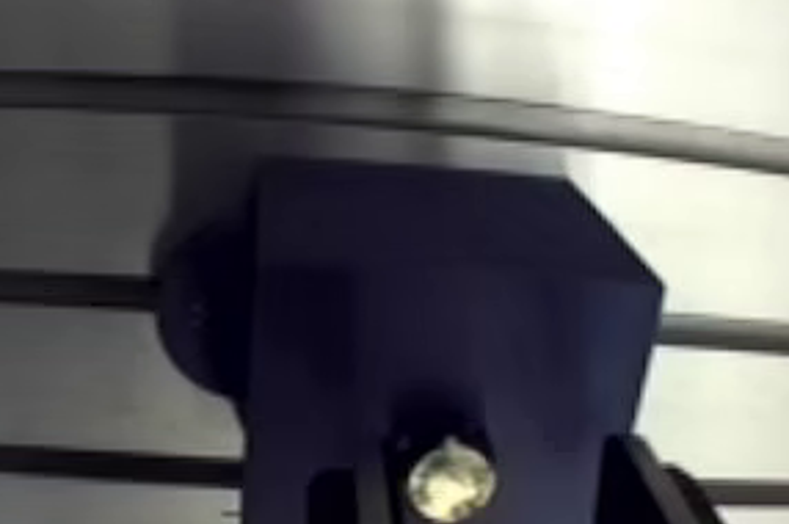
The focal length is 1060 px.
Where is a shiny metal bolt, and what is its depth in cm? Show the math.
Location: (453, 472)
Edges: (420, 514), (481, 453)
Apparent size = √((481 - 420)² + (514 - 453)²) = 86 px
True size ≈ 1.6 cm
Depth = focal length × true size / apparent size = 1060 × 1.6 / 86 = 19.7 cm
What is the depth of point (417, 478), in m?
0.188
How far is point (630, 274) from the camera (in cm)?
18.6
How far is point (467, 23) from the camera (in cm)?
22.8
